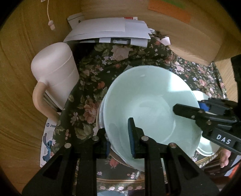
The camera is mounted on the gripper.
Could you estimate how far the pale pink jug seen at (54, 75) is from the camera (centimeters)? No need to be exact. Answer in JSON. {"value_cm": 11}
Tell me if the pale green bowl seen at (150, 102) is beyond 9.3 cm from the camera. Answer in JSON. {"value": true}
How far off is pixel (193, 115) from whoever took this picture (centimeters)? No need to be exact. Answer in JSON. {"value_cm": 10}
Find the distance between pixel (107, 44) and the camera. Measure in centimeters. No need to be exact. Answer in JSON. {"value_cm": 22}
